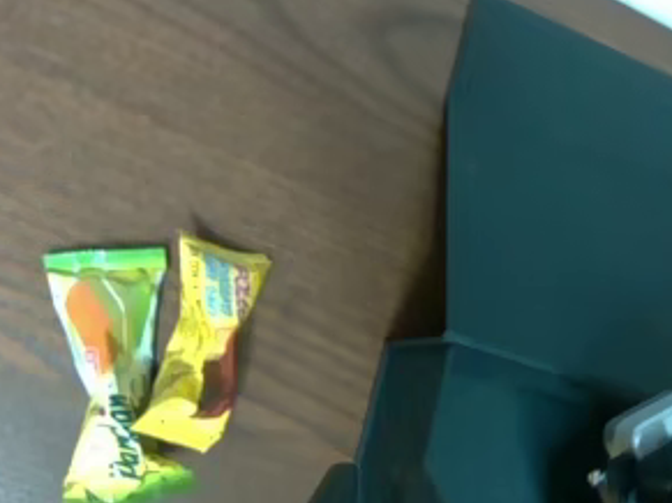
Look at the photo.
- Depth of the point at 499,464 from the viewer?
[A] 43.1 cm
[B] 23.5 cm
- [A] 43.1 cm
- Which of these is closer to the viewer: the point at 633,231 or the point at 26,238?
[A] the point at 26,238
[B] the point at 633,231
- [A] the point at 26,238
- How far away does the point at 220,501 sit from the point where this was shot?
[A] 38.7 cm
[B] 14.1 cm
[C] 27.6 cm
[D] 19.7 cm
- [A] 38.7 cm
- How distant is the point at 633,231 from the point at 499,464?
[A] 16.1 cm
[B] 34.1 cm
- [A] 16.1 cm
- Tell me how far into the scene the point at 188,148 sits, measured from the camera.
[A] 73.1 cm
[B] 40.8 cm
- [B] 40.8 cm
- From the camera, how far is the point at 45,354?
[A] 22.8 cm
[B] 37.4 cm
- [B] 37.4 cm
